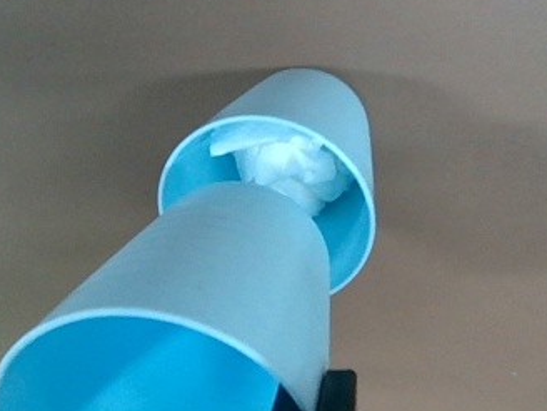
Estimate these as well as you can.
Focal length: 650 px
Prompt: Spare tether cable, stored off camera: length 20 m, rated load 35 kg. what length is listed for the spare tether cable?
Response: 20 m

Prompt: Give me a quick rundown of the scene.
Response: Two light blue cups are seen against a plain brownish surface, with the nearer one partly overlapping the other in view. The farther cup has some crumpled white material inside. A small black part shows at the bottom edge, next to the nearer cup.

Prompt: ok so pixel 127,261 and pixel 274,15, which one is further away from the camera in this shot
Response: pixel 274,15

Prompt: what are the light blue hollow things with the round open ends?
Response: Cups

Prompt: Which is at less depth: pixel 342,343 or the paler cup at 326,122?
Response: paler cup at 326,122

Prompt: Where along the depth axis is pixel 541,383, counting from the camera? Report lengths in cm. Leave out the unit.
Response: 34.2

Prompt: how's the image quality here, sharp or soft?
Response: Soft and a bit grainy

